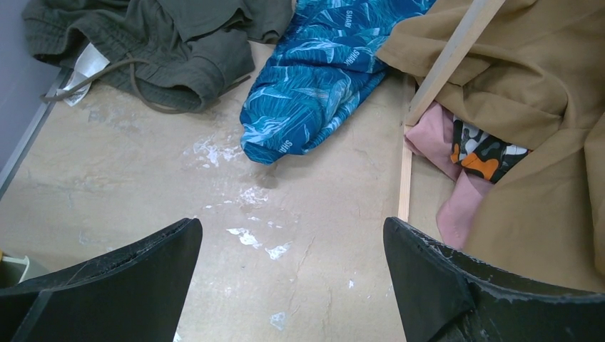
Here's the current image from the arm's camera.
**Sideways move to line up with the blue cloth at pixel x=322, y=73, please. Reply in plain English.**
To line the gripper up with the blue cloth, it needs to move 2.5 cm right.

